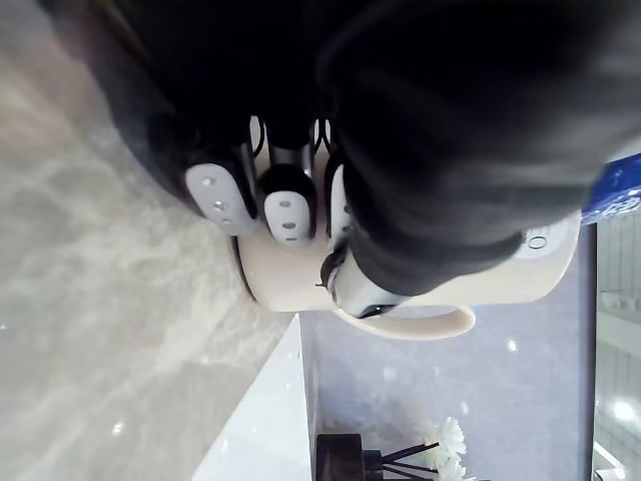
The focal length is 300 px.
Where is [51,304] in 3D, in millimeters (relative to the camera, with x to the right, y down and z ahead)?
(-62, 12, 68)

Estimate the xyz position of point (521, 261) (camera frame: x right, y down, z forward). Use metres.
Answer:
(0.089, 0.005, 0.141)

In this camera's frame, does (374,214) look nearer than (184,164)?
Yes

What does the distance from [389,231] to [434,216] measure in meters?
0.012

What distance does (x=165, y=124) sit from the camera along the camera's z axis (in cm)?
9.0

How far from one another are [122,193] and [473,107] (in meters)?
0.088

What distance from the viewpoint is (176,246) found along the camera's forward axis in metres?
0.103

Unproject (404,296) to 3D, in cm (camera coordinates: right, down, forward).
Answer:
(2.5, 1.5, 10.0)

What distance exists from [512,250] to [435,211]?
0.029 metres

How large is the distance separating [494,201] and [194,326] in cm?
10.7

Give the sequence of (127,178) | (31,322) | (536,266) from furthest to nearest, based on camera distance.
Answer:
(536,266), (127,178), (31,322)

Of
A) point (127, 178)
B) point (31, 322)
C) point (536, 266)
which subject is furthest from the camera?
point (536, 266)

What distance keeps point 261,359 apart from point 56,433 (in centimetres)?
12.6

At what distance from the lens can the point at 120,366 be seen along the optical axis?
0.276 ft

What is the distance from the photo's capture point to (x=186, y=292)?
0.110 metres

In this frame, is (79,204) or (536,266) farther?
(536,266)

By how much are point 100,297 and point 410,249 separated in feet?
0.262

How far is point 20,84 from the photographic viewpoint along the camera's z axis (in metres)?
0.061

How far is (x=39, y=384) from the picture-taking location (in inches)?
2.60

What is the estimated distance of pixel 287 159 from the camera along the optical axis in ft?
0.320

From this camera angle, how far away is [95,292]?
7.6 centimetres

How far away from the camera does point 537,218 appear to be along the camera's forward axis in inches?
2.64

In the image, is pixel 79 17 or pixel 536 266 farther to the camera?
pixel 536 266
